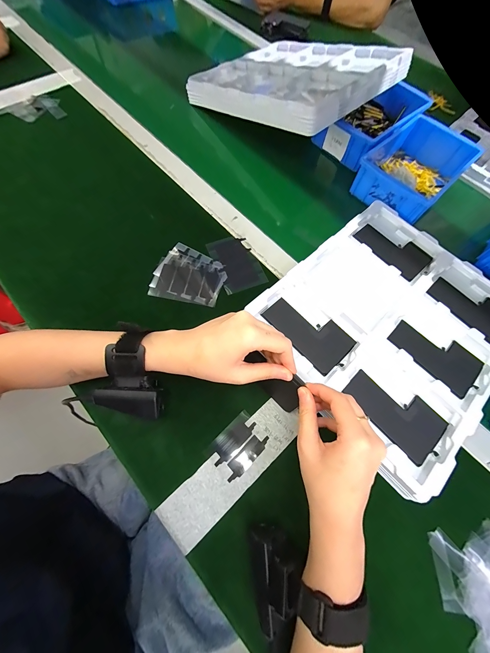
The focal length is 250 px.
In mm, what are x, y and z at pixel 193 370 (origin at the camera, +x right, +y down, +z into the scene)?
(-49, 41, 235)

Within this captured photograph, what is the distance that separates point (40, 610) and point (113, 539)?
0.482ft

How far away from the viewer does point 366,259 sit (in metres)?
0.363

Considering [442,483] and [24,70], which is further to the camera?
[24,70]

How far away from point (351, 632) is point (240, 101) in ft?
2.260

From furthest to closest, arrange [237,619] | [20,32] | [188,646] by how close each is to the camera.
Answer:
[20,32] > [188,646] > [237,619]

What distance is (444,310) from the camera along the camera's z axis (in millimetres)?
338

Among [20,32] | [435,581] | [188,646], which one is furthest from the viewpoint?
[20,32]

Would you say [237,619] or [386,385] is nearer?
[237,619]

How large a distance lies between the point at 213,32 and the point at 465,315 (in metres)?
1.741

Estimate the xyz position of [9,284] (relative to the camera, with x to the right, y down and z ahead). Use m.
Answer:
(-0.322, -0.058, 0.341)

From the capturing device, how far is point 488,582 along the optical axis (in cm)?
24.9

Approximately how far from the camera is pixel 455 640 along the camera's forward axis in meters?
0.232

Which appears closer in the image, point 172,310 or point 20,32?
point 172,310

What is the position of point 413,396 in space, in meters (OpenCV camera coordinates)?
(0.197, 0.082, 0.292)

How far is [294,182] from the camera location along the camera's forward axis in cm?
53.7

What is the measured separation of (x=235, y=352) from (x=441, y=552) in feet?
0.978

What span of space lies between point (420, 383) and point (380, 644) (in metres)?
0.253

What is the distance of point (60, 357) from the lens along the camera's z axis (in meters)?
0.243

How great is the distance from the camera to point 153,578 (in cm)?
33.2

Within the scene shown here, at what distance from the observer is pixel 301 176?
1.731ft

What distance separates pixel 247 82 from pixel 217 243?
34.1 cm

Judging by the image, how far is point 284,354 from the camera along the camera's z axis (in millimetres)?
239
